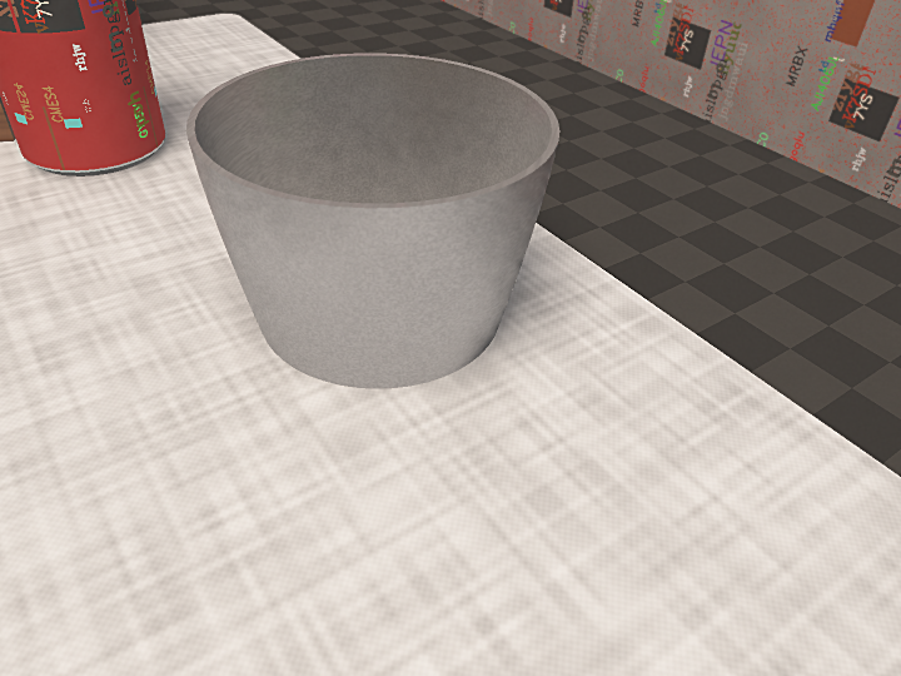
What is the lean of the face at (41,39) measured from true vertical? 0°.
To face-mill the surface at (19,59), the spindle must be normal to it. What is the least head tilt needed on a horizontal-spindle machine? 0°.
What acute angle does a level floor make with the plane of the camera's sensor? 50°.
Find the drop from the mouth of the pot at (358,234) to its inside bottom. 7.1 centimeters.
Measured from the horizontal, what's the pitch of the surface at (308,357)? 79°.
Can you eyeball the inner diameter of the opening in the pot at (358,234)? 10.9 centimeters.
